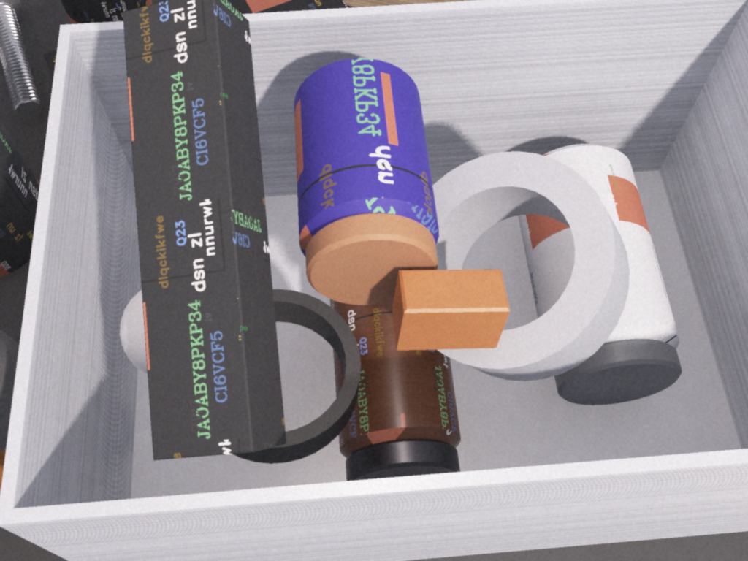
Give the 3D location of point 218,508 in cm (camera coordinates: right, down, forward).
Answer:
(-6.1, 8.9, 32.2)

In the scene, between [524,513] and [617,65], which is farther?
[617,65]

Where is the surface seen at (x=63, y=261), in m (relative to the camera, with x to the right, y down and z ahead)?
(-0.150, -0.009, 0.398)

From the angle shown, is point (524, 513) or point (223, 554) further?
point (223, 554)

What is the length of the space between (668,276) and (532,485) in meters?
0.276

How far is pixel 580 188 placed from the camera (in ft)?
1.339

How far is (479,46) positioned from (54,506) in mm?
324

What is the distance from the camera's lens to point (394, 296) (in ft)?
1.320

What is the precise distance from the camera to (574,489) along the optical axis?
344mm

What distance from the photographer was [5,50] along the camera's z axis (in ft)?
2.041

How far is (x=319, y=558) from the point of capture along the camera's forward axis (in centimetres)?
44.3

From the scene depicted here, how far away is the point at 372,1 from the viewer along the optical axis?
159.9cm

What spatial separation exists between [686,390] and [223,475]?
0.292 m

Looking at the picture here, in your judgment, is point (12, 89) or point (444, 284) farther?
point (12, 89)

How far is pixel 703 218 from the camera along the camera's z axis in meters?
0.531

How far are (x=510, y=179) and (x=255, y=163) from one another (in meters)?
0.133

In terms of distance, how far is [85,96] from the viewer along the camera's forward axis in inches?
17.85
